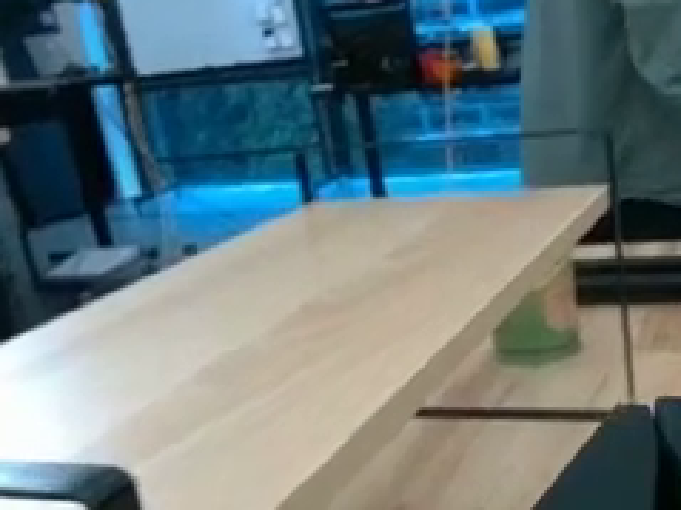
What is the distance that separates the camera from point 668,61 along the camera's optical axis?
39.28 inches

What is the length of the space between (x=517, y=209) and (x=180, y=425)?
0.261 metres

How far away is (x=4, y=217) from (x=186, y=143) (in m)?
1.819

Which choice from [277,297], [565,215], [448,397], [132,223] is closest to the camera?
[277,297]

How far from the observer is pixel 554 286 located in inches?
26.08

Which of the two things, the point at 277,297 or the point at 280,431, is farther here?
the point at 277,297

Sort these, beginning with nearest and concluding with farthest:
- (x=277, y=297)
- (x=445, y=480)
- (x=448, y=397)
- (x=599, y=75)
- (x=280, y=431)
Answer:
(x=280, y=431) → (x=277, y=297) → (x=445, y=480) → (x=448, y=397) → (x=599, y=75)

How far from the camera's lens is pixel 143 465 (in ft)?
0.843

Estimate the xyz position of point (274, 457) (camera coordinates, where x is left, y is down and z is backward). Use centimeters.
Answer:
(1.5, 5.2, -24.6)

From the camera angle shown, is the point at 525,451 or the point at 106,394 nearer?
the point at 106,394

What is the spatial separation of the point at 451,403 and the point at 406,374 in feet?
1.152

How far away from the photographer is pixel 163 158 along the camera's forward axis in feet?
17.430

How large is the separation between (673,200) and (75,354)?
36.02 inches

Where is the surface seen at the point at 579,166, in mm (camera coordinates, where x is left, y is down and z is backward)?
(-300, -112, -1134)

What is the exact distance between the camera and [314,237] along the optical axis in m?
0.499

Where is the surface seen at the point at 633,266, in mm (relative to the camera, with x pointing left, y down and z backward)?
(-260, 10, -791)

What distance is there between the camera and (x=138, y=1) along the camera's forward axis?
5.199 metres

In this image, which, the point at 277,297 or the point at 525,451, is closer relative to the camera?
the point at 277,297

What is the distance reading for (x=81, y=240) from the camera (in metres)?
4.593

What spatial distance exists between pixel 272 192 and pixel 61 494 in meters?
4.897

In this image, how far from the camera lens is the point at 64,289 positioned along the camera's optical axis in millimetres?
3987

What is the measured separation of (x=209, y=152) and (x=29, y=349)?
4.925m

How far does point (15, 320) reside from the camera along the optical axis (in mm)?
3598
